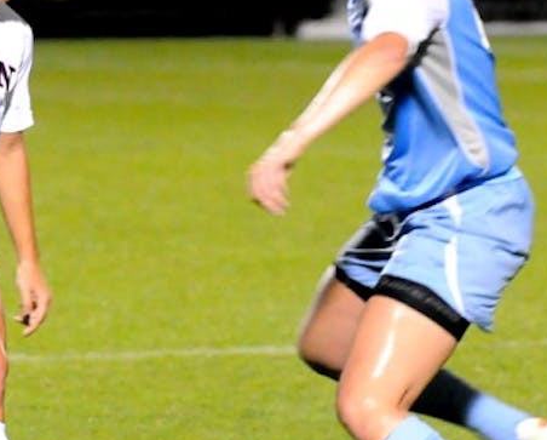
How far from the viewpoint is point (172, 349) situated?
17.8m

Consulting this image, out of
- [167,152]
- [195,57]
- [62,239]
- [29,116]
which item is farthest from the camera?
[195,57]

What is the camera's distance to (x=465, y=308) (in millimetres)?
10077

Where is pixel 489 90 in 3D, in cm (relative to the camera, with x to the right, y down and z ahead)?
(48, -29, 1029)

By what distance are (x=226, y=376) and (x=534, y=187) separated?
1140 centimetres

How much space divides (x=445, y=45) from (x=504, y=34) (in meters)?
45.5

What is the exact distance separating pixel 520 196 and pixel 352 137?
78.0 ft

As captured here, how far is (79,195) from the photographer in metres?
27.1

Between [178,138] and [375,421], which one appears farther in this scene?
[178,138]

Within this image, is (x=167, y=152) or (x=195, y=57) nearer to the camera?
(x=167, y=152)

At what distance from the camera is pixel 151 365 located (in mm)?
17171

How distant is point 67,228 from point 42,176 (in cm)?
461

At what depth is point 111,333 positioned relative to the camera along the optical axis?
1848 cm

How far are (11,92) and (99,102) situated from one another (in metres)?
27.6

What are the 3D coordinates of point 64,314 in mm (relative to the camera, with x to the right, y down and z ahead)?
(-878, 397, 19441)

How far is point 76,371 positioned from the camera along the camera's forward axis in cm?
1695

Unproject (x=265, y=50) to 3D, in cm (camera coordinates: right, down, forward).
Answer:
(-9, -187, 5103)

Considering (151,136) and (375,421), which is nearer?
(375,421)

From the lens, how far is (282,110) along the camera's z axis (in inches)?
1451

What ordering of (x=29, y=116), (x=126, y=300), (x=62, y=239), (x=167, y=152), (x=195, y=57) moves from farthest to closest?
(x=195, y=57)
(x=167, y=152)
(x=62, y=239)
(x=126, y=300)
(x=29, y=116)

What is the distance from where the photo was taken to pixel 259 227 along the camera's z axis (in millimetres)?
24694

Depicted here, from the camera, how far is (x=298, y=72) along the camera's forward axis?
145ft

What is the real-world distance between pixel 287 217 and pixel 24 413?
10.00 metres
